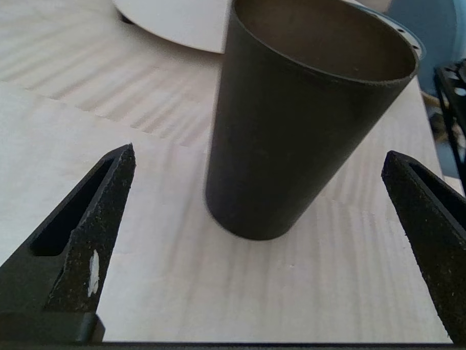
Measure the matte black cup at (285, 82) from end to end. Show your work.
Real span: about 12.0 cm
Edges: (206, 180), (349, 4)
Span in pixels = sqrt((349 - 206)^2 + (180 - 4)^2) = 227 px
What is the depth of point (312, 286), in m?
0.192
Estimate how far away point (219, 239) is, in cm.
20.3
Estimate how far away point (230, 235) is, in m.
0.206
